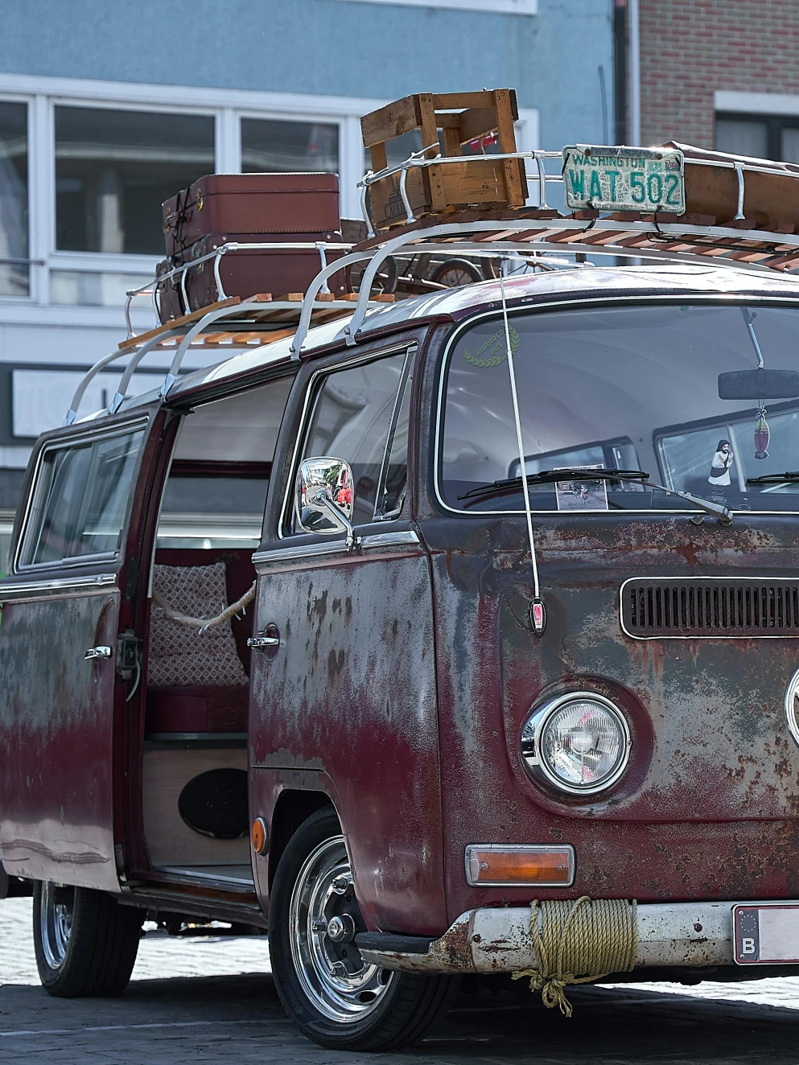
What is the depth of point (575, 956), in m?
6.355
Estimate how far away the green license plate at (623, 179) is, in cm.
757.8
